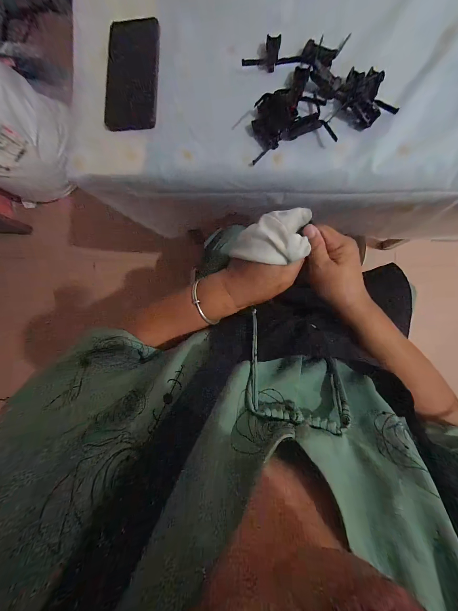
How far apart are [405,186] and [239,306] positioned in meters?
0.298

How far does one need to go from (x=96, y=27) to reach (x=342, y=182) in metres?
0.437

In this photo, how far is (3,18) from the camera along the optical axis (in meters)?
0.908

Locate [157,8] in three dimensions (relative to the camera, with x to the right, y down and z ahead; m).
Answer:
(-0.107, -0.444, 0.330)

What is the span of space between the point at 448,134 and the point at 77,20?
1.858ft

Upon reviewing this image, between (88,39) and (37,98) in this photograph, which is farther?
(37,98)

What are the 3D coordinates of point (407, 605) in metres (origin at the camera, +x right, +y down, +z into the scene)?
(0.093, 0.157, 0.115)

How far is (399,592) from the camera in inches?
4.67

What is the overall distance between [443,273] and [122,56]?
1.089 meters

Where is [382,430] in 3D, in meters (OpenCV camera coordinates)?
(0.130, 0.105, 0.187)

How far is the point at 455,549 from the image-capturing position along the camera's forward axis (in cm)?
12.7

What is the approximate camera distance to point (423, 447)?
18.8cm

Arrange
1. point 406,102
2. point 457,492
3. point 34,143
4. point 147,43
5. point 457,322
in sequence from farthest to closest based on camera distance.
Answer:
point 457,322 → point 34,143 → point 147,43 → point 406,102 → point 457,492

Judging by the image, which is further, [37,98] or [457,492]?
[37,98]

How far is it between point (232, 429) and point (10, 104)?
103.7 centimetres

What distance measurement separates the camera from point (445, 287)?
822 mm

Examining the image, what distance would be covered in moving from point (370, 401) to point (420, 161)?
327 millimetres

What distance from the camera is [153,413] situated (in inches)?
6.81

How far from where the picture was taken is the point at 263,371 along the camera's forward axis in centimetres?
22.6

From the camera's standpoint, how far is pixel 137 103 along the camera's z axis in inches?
13.20

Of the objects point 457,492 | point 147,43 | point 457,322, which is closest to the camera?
point 457,492

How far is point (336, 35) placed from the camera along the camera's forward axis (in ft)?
1.145

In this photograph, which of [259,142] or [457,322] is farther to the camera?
[457,322]
